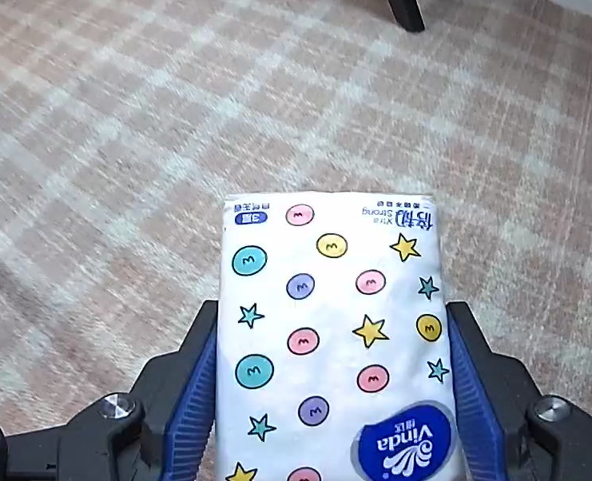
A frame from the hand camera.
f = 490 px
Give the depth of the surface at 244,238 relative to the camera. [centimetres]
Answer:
It's about 11.6 centimetres away.
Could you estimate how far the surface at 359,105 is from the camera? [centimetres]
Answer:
I'd say 23.1 centimetres.
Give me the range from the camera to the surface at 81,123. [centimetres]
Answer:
Around 23.4 centimetres.
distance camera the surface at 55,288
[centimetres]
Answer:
Close to 18.7 centimetres.
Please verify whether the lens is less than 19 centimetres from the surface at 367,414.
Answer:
yep
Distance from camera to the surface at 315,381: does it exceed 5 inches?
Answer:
nope
